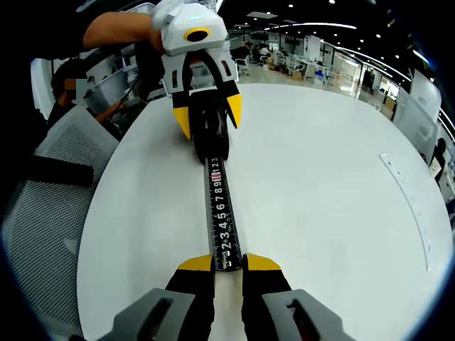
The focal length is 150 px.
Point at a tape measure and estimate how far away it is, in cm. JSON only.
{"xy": [226, 252], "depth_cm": 11.7}
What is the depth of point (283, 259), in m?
0.13
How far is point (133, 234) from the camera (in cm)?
15.1
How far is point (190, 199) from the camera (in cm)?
18.0
